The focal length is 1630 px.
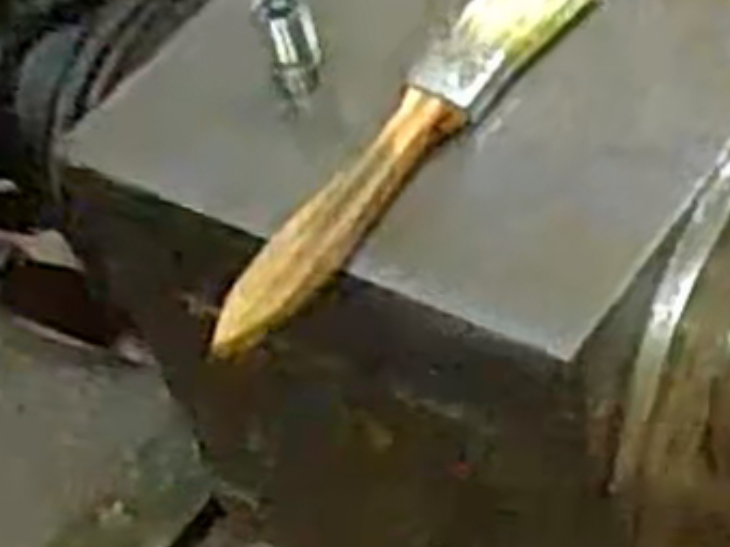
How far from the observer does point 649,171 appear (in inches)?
17.18

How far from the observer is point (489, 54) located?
46.0 centimetres

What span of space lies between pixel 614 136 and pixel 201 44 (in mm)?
132

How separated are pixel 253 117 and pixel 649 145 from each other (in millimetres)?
127

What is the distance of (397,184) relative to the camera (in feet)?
1.452

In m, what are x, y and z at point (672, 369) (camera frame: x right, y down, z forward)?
(0.081, 0.025, 0.425)

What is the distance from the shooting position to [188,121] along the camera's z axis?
19.69 inches

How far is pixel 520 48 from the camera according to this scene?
1.519 feet

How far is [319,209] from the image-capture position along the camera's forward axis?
0.432 meters

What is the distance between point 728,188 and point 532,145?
57mm

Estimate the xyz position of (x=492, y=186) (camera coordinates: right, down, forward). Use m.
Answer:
(0.034, -0.024, 0.442)

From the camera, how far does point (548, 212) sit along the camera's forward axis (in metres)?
0.432

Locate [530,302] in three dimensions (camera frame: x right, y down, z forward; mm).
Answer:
(41, 7, 408)

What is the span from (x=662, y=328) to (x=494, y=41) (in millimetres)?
99

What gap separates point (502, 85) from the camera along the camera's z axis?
46.1 cm

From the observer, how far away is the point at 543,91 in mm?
461
